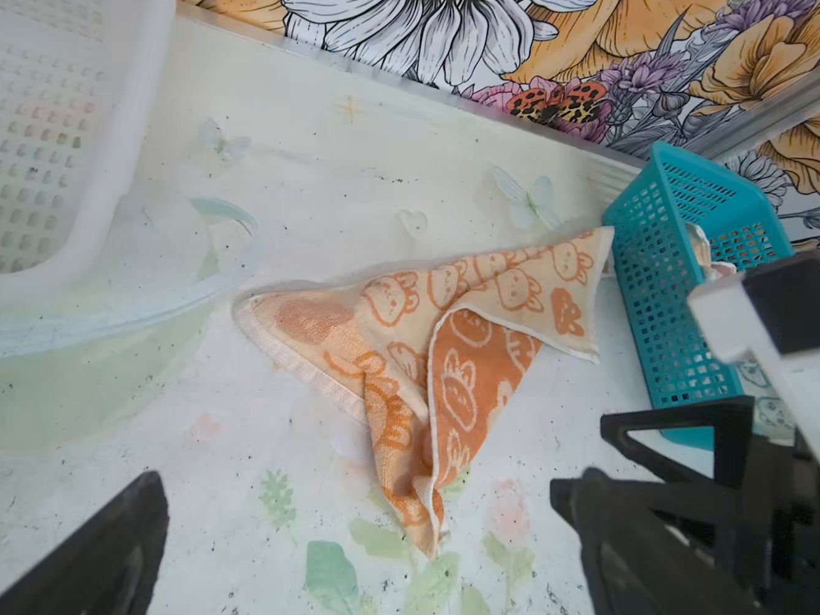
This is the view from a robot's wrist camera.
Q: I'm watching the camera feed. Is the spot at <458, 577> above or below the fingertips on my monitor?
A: In the frame, the spot at <458, 577> is below the fingertips.
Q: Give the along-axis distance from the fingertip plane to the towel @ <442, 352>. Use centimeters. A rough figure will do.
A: 24 centimeters or so.
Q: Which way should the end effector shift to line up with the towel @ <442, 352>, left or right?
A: The towel @ <442, 352>? right.
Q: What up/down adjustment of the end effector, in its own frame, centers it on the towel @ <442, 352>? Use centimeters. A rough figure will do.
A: Shift 15 centimeters down.
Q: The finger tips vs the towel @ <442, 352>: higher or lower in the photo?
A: In the photo, the finger tips appear lower than the towel @ <442, 352>.
